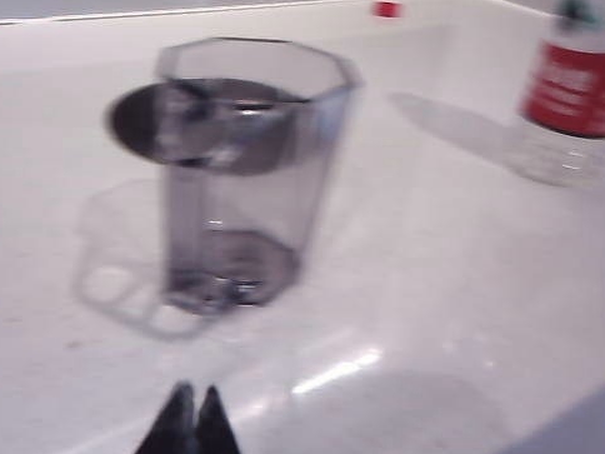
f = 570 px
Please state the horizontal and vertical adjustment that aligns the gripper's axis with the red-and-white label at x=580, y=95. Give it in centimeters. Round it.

Right 21cm and down 5cm.

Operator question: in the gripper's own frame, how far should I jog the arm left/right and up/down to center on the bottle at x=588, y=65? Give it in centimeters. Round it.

Right 21cm and down 3cm.

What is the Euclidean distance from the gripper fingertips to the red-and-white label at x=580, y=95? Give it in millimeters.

Roughly 344mm.

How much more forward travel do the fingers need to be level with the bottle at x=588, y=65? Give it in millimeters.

Roughly 271mm.

